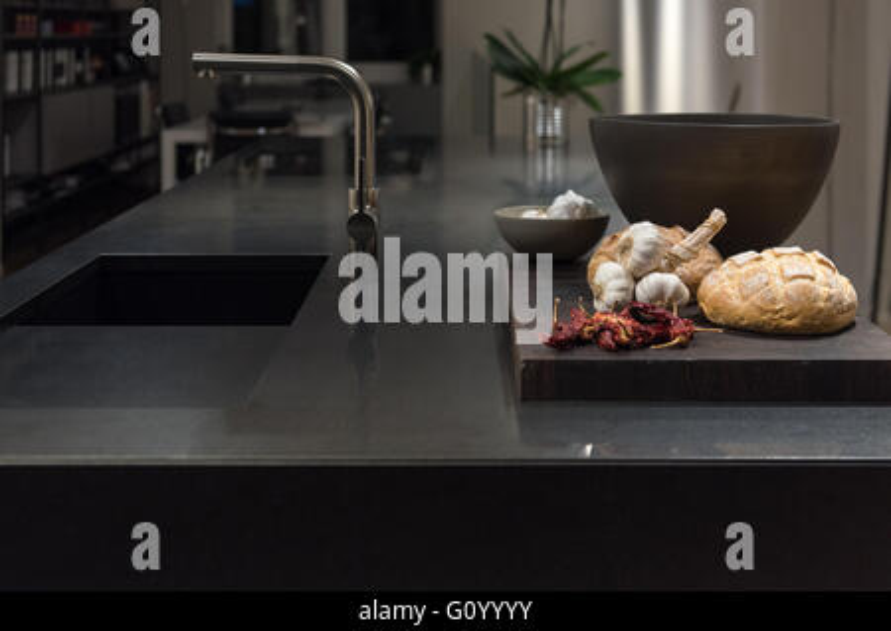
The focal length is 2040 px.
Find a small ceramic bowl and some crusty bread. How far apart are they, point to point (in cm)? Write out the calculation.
Small ceramic bowl: pixel (551, 232), depth ≈ 289.4 cm
Crusty bread: pixel (779, 293), depth ≈ 236.5 cm
Offset across the image ≈ 25.4 cm
Depth offset = 289.4 - 236.5 = 52.9 cm
Distance = √(offset across the image² + depth offset²) = √(25.4² + 52.9²) = 58.7 cm
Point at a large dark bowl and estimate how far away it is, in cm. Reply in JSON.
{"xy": [717, 171], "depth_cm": 282.1}
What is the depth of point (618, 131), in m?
2.919
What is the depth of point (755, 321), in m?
2.383
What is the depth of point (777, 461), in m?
2.099
